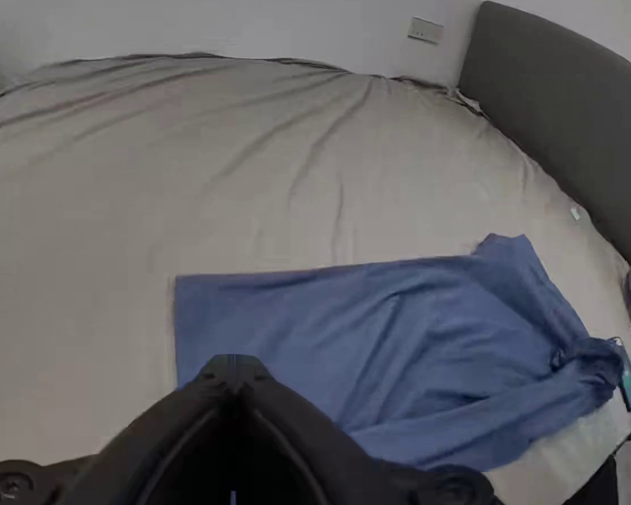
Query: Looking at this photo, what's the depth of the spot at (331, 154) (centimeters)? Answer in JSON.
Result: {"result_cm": 68}
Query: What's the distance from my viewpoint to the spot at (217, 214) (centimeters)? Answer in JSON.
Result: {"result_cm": 48}
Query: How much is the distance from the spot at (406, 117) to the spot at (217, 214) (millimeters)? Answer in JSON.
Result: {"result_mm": 756}
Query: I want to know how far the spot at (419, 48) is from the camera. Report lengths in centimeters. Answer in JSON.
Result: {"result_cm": 125}
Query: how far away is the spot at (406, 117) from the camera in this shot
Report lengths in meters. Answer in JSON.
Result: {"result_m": 0.96}
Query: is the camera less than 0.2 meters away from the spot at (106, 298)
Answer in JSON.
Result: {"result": false}
